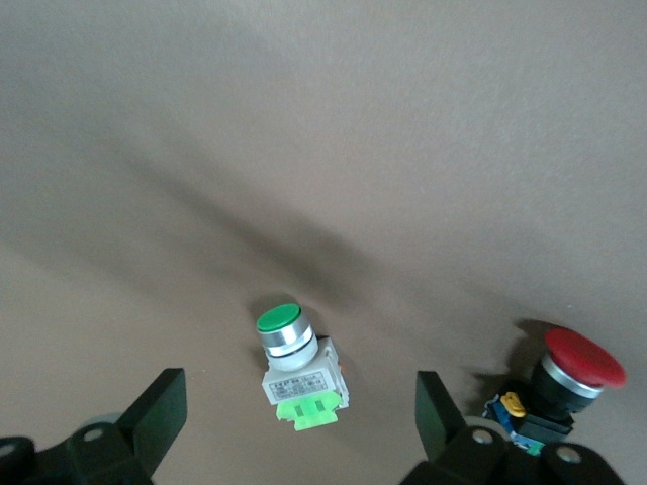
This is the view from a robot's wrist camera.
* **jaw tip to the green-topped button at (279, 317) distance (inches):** 2
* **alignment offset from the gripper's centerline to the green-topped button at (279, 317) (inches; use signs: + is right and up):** -1, 1
